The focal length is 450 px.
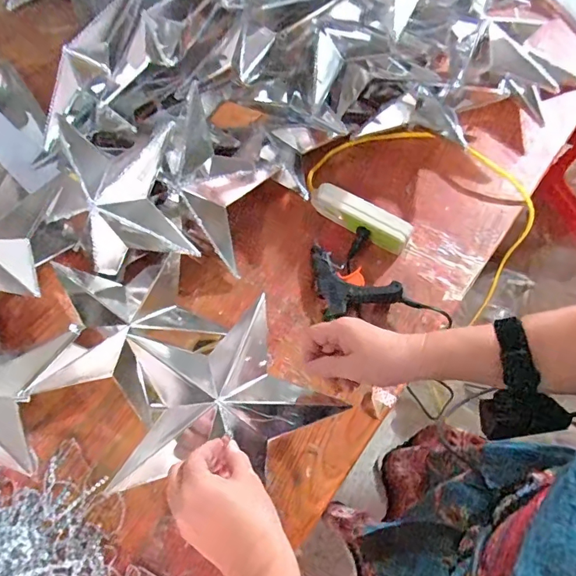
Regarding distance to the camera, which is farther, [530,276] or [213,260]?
[530,276]

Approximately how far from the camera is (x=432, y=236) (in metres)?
0.646

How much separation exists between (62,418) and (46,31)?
0.693 meters

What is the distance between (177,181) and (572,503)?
0.527 meters

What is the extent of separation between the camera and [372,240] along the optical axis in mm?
637

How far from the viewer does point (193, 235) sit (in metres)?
0.617

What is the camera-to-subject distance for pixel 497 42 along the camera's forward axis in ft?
2.173

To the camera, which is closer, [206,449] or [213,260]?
[206,449]

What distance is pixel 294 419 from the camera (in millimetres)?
467

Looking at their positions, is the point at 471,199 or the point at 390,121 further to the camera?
the point at 390,121

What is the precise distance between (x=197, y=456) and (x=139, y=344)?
0.514 feet

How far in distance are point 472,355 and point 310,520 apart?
25.5cm

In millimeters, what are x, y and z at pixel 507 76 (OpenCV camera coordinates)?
(335, -324, 683)

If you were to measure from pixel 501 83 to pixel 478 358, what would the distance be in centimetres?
51.3

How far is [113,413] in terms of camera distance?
557 millimetres

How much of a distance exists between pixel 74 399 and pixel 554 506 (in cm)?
53.3

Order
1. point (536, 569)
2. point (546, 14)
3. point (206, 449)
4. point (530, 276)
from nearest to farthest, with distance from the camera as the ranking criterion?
point (536, 569) → point (206, 449) → point (546, 14) → point (530, 276)

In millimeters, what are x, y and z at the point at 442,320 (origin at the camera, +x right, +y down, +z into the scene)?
(202, 43, 585)

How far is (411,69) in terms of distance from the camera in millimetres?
671

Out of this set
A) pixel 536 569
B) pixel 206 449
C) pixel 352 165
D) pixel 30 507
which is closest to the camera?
pixel 536 569

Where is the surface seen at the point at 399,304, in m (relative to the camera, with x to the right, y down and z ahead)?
(0.147, 0.021, 0.591)

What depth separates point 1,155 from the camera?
730mm

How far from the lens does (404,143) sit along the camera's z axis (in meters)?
0.714
